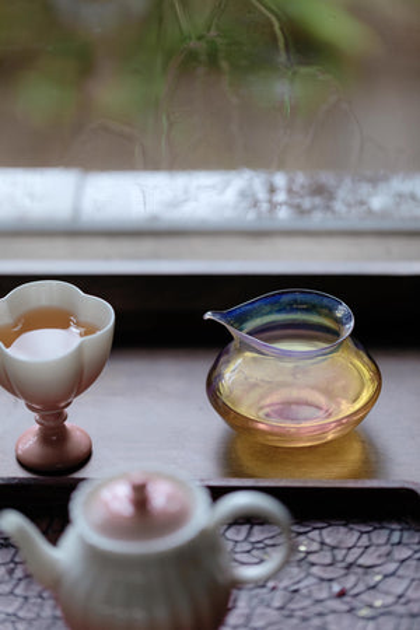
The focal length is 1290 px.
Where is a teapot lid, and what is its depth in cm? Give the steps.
Pixel: (139, 507)
Endpoints: (86, 511), (191, 501)
Apparent size = sqrt((191 - 86)**2 + (511 - 501)**2) = 105 px
Real size ~ 4.9 cm
Distance from the camera = focal length * real size / apparent size = 1290 * 4.9 / 105 = 60.2 cm
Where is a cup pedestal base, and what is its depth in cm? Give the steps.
Pixel: (53, 450)
Endpoints: (16, 452), (91, 447)
Apparent size = sqrt((91 - 16)**2 + (452 - 447)**2) = 75 px
Real size ~ 4.6 cm
Distance from the camera = focal length * real size / apparent size = 1290 * 4.6 / 75 = 79.1 cm
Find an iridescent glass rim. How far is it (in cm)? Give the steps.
Pixel: (283, 308)
Endpoints: (205, 318), (353, 317)
Apparent size = sqrt((353 - 205)**2 + (318 - 317)**2) = 148 px
Real size ~ 9.8 cm
Distance from the camera = focal length * real size / apparent size = 1290 * 9.8 / 148 = 85.4 cm
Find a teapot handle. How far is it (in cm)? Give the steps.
Pixel: (255, 510)
Endpoints: (244, 490), (269, 577)
Apparent size = sqrt((269 - 244)**2 + (577 - 490)**2) = 91 px
Real size ~ 4.2 cm
Distance from the camera = focal length * real size / apparent size = 1290 * 4.2 / 91 = 59.5 cm
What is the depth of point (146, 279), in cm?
92.1
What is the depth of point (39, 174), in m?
0.990
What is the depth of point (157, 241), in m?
0.998
